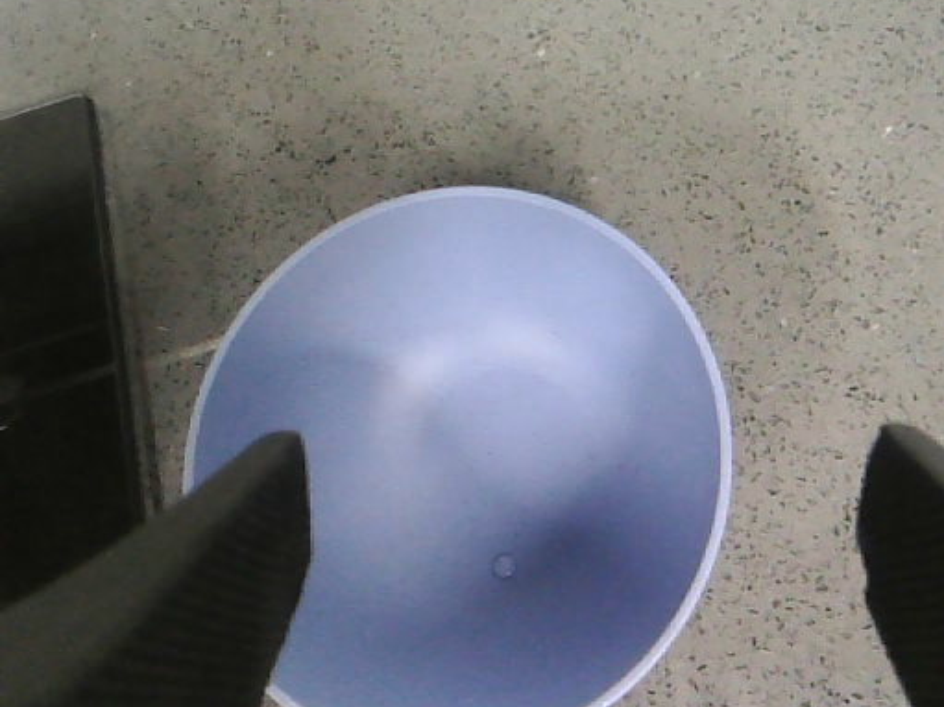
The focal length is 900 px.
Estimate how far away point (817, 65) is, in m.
0.35
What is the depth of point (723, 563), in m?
0.30
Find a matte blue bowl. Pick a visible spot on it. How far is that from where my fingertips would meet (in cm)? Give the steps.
Where the fingertips would meet: pixel (603, 493), depth ≈ 11.7 cm
Matte blue bowl: pixel (494, 377), depth ≈ 31.8 cm
Forward = object depth - fingertip depth = 31.8 - 11.7 = 20.1 cm
Right of the fingertips ≈ -3.7 cm
Down from the fingertips ≈ 1.4 cm
Straight-line distance = √(forward² + right² + down²) = √(20.1² + (-3.7)² + 1.4²) = 20.5 cm
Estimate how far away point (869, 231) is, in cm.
32.8
